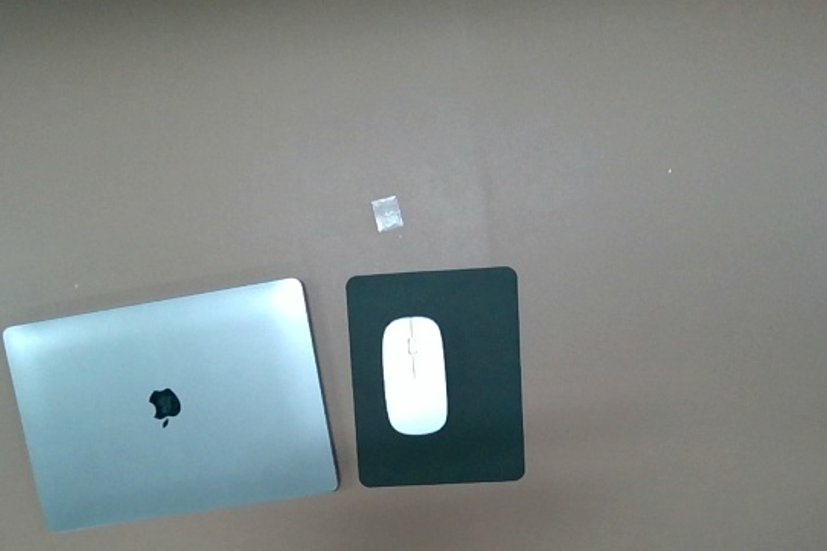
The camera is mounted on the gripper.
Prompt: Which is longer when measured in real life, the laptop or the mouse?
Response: The laptop

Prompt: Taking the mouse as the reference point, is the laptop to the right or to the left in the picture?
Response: Left

